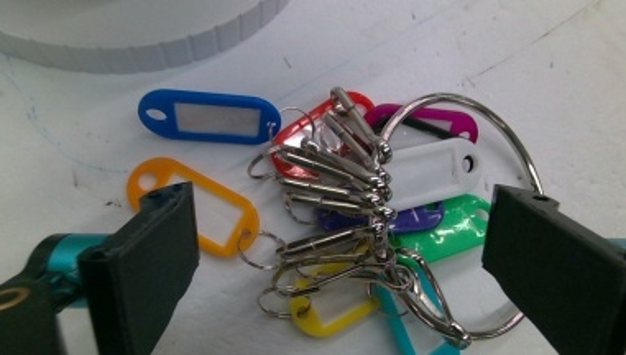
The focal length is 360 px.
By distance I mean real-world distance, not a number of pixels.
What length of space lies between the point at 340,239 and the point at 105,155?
88mm

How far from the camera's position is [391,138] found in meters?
0.133

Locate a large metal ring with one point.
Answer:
(523, 161)

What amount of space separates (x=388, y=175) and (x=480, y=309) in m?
0.066

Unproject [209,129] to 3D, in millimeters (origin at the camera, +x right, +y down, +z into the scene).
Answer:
(-38, -17, 128)

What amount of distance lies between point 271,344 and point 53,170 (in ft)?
0.315

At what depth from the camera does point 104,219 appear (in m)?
0.119

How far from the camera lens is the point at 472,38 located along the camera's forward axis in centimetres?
16.8

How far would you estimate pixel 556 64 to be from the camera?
17.3cm

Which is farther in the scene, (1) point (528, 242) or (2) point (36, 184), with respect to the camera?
(2) point (36, 184)

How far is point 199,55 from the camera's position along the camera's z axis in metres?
0.138

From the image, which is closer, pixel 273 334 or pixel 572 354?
pixel 572 354

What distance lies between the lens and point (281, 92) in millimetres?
143

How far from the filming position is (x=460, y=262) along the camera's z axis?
13.8cm

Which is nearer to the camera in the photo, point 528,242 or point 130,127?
point 528,242

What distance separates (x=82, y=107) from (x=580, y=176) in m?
0.205

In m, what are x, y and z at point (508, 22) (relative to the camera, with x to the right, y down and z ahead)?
(0.094, -0.075, 0.174)

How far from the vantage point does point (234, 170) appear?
0.431 feet
